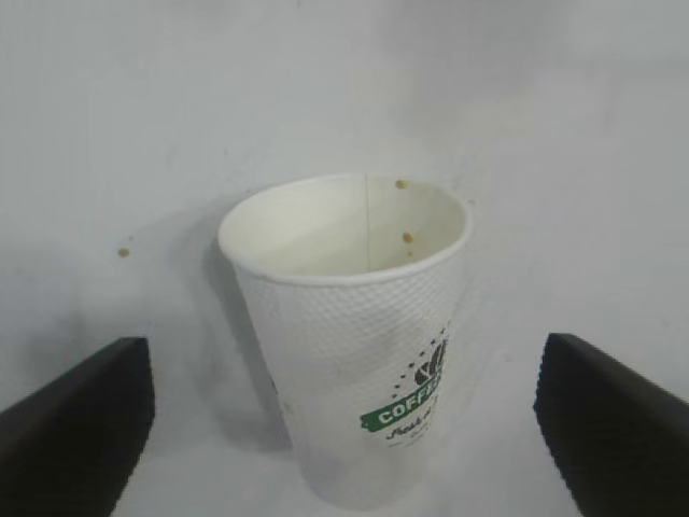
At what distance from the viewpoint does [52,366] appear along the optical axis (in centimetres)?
28.3

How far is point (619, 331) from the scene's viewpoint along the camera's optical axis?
27.1cm

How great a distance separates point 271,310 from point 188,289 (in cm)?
11.4

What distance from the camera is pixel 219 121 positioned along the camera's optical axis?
0.220m

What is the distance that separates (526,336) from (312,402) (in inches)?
5.11

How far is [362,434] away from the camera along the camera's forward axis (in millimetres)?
195

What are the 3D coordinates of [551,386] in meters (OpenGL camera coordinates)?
(0.042, -0.030, -0.118)

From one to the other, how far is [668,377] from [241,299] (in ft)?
0.706

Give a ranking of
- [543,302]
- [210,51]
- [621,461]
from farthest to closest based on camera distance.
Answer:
[543,302] > [210,51] > [621,461]

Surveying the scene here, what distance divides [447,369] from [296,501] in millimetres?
115

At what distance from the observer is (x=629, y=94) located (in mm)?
236

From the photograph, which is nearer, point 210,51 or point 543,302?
point 210,51

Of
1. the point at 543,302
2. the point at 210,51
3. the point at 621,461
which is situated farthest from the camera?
the point at 543,302

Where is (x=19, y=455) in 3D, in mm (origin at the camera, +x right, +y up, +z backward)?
(-45, -29, -76)

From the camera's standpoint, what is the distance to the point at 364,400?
0.608 ft

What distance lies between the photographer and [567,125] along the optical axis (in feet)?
0.793

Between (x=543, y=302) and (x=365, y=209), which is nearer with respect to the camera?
(x=365, y=209)

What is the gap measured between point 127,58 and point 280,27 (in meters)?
0.059

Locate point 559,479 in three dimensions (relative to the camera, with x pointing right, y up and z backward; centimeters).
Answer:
(11.1, -12.6, -29.9)

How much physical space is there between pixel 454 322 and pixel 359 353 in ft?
0.366

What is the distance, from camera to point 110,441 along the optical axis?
10.3 cm

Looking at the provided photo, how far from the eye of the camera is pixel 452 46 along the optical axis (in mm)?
218
